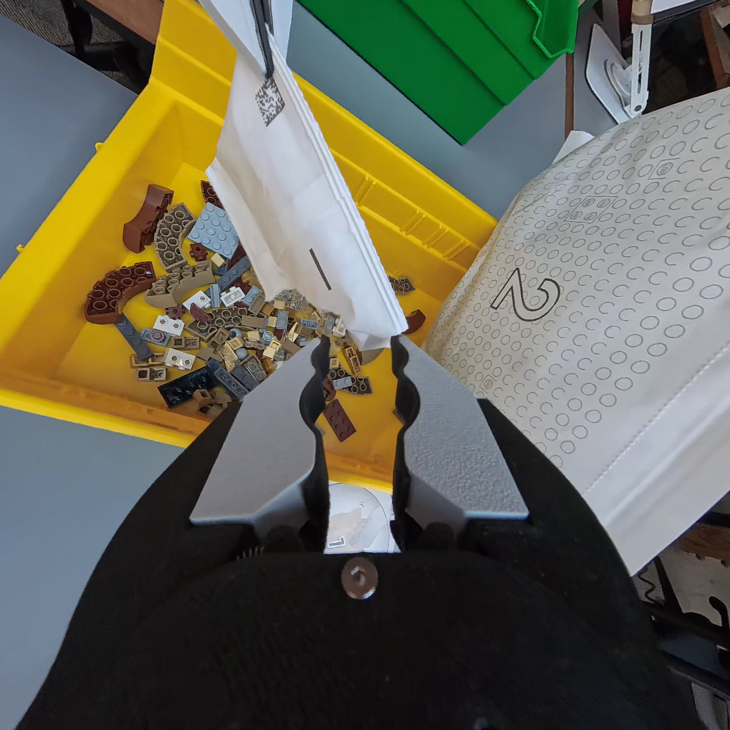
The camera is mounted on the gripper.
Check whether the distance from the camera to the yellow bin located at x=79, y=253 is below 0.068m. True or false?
false
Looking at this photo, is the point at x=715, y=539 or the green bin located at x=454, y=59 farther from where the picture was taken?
The point at x=715, y=539, by depth.
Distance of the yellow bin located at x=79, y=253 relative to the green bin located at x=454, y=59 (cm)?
Somewhere around 30.7cm.
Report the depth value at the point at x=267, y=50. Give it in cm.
The point at x=267, y=50 sits about 9.5cm away.
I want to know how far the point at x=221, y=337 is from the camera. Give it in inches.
It's roughly 8.7in from the lens.
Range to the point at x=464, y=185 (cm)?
30.6cm, roughly.
